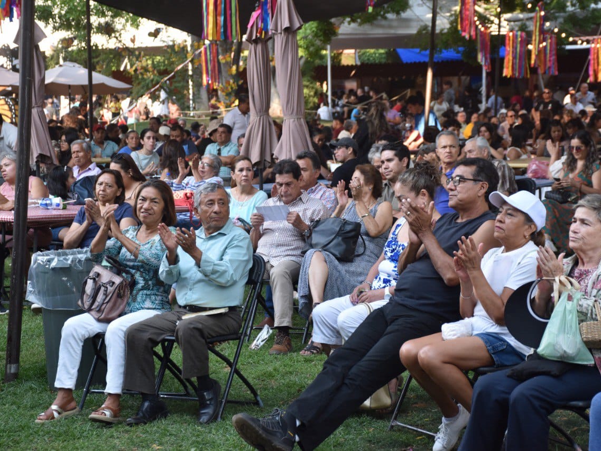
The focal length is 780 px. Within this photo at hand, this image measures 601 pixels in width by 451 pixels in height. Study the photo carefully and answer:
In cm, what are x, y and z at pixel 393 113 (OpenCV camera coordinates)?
(242, -292, 2047)

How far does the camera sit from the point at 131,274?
16.3ft

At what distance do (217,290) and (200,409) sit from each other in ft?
2.34

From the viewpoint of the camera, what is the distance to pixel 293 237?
6.32 m

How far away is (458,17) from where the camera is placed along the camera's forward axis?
20.7 meters

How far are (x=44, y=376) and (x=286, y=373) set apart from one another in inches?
67.4

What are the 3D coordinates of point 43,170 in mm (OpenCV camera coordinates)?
(-3172, -677, 9662)

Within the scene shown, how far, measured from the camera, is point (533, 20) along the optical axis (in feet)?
58.6

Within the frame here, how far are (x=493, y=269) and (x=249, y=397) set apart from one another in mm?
1888

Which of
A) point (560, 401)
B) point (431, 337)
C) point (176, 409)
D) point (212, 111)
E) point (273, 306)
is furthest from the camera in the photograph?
point (212, 111)

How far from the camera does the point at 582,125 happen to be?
11.2m

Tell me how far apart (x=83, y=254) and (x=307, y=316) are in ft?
5.80

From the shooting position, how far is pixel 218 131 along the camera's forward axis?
11036 mm

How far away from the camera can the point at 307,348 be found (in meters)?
6.02

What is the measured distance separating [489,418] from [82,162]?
620cm

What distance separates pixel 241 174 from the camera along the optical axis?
7229 millimetres

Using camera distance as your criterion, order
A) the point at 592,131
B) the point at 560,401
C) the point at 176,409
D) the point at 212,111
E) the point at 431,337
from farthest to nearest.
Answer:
the point at 212,111 > the point at 592,131 > the point at 176,409 > the point at 431,337 > the point at 560,401

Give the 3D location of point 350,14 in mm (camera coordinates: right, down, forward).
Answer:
(736, -3089, 11466)

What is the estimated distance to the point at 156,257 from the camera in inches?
192

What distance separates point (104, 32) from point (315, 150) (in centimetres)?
1663

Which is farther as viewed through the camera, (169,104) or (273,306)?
(169,104)

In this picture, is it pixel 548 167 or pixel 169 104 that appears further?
pixel 169 104

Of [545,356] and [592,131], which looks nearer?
[545,356]
